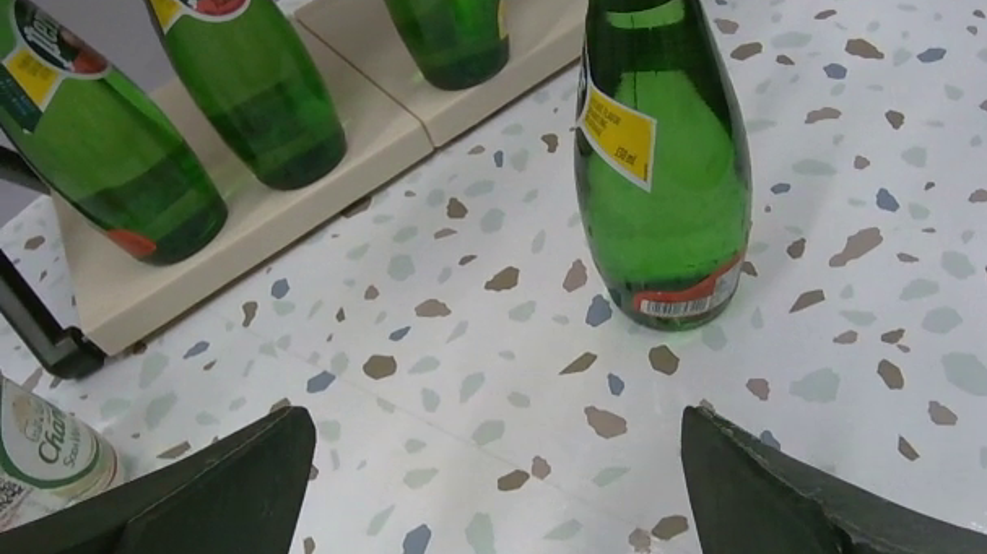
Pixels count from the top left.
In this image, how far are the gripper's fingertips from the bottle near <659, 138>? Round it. 5 inches
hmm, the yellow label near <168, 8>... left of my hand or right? Left
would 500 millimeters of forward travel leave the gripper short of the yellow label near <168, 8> No
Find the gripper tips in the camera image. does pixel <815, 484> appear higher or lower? Lower
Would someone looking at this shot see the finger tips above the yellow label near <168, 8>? No
